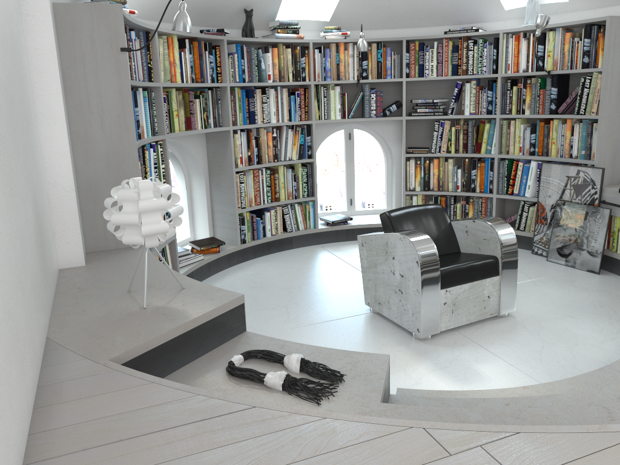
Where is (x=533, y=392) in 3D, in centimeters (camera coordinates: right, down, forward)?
(102, 80, 245)

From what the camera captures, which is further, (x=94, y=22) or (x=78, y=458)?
(x=94, y=22)

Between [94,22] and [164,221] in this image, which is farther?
[94,22]

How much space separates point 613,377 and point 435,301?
1.05 meters

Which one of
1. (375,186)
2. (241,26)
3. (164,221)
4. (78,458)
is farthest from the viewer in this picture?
(375,186)

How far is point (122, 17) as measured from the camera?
2.93 m

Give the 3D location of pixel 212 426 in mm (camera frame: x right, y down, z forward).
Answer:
(-256, 553, 1413)

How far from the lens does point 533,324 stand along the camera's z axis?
3.55 meters

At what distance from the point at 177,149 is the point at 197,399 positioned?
3.70 m

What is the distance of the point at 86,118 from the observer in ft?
9.73

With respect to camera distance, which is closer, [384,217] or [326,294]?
[384,217]

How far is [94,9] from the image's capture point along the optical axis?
2.88 m

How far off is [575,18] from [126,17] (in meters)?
3.87

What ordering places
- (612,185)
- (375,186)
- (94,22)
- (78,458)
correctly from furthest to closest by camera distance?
(375,186) > (612,185) > (94,22) > (78,458)

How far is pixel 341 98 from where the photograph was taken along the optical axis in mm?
5447

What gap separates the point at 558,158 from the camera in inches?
188

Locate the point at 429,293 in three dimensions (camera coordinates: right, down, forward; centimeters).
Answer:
(74, 48, 330)

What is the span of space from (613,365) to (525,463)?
1.76 meters

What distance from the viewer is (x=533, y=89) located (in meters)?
4.89

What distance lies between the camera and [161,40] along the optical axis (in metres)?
4.00

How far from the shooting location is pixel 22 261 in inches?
65.3

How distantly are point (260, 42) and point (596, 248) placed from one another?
3460mm

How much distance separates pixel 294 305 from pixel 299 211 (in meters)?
1.65
